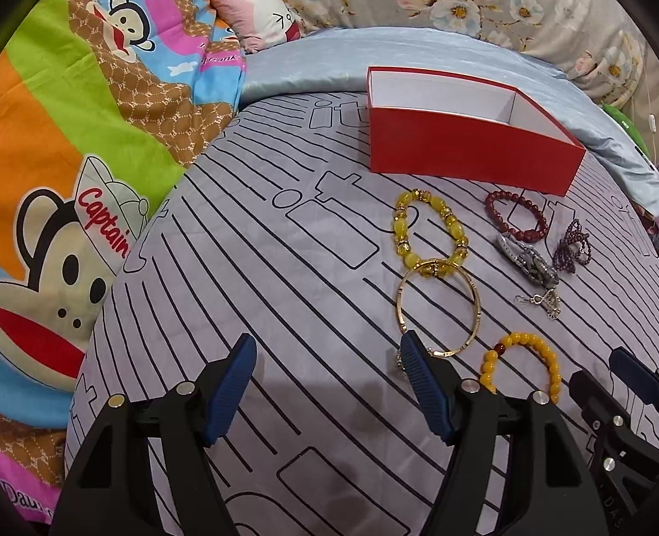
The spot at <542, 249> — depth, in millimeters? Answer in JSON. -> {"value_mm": 163}
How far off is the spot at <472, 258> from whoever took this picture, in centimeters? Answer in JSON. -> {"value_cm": 16.7}
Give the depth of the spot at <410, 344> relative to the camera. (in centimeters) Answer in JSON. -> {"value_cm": 10.5}
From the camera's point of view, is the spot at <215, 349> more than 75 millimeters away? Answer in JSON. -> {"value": true}
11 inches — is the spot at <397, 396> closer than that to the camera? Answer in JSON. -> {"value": true}
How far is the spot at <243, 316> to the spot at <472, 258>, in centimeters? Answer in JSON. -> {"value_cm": 16.2}
